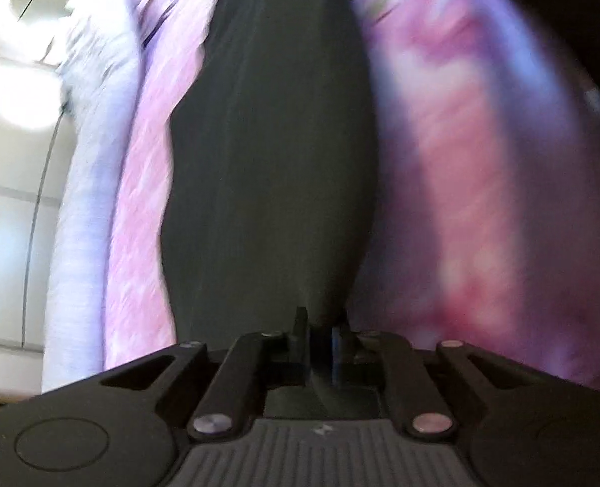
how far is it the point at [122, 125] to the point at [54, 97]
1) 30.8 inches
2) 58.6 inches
2) 58.6 inches
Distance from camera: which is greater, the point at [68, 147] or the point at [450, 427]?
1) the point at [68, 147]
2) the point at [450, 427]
1) the point at [68, 147]
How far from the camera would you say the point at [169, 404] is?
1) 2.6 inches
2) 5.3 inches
1) 2.6 inches
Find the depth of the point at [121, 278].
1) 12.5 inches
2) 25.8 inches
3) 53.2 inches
2) 25.8 inches
